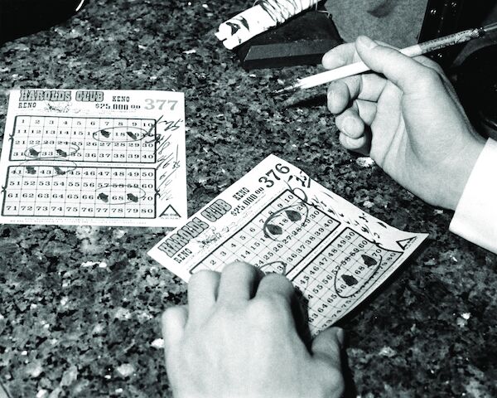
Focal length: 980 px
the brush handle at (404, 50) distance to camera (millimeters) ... 759
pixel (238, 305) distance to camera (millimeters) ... 632
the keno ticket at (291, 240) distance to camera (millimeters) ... 703
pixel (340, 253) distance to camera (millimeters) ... 699
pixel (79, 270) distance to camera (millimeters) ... 682
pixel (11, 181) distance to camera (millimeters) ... 718
